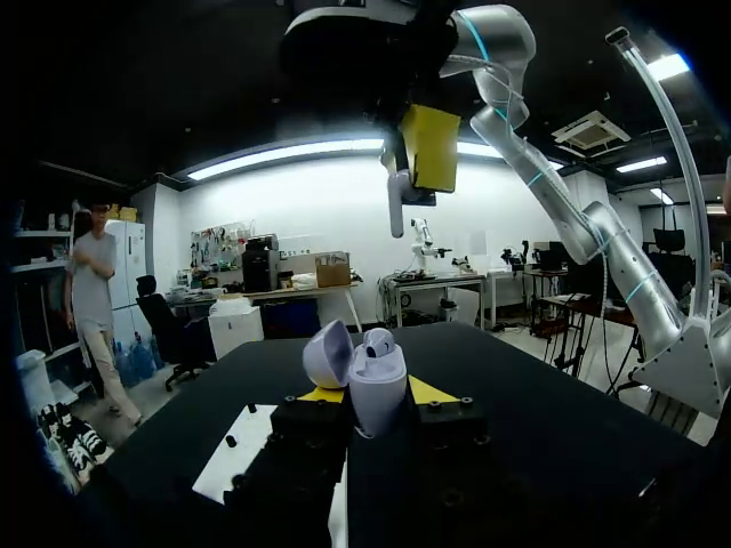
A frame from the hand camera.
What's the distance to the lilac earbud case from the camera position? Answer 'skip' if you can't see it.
Approximately 0.09 meters

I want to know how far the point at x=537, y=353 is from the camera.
Approximately 2.00 meters

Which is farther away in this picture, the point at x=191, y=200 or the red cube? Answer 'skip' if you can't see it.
skip

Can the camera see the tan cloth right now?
No

